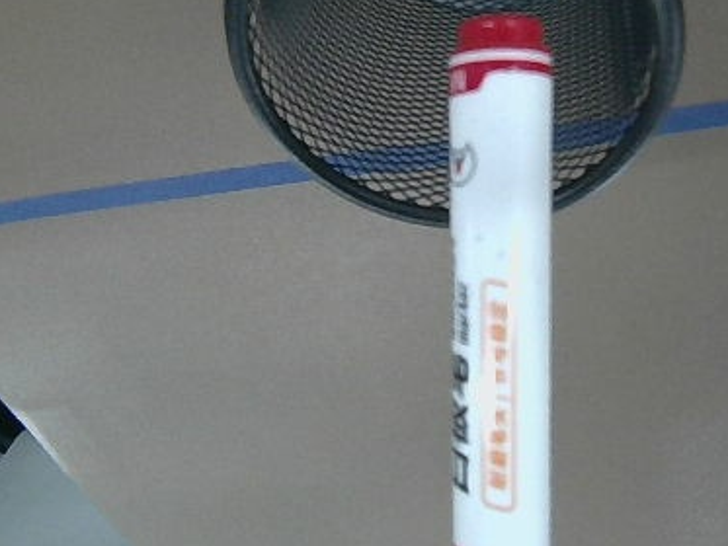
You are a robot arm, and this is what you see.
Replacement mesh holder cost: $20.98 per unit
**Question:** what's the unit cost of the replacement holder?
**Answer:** $20.98 per unit

**Question:** How far do you reckon the red pen at (502, 385) is from point (149, 482) in centimeters? No need to be exact.
**Answer:** 42

**Question:** Distance of point (539, 359) from the lens in centimeters? No need to be exact.
**Answer:** 12

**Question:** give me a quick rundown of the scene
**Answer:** A white marker with a red end is in the foreground, with orange and dark printing along its side. Behind it is a dark round mesh container on a brownish surface, and a blue stripe crosses the surface.

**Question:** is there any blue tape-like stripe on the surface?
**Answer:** Yes, a blue stripe runs across the surface.

**Question:** Would you say point (623, 104) or point (693, 57) is farther from the camera?
**Answer:** point (693, 57)

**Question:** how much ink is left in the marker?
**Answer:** I can't tell how much ink is left from a photo.

**Question:** From where this photo was taken, how far away is the red pen at (502, 385) in centimeters? No need to be exact.
**Answer:** 12

